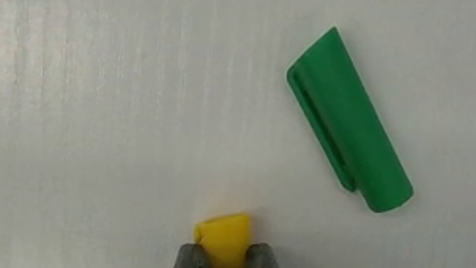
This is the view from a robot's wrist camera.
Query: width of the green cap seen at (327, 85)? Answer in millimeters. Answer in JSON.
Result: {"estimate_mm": 14}
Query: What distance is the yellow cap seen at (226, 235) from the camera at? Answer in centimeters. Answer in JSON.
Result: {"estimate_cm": 14}
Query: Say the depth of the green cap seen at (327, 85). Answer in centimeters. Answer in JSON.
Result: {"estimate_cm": 13}
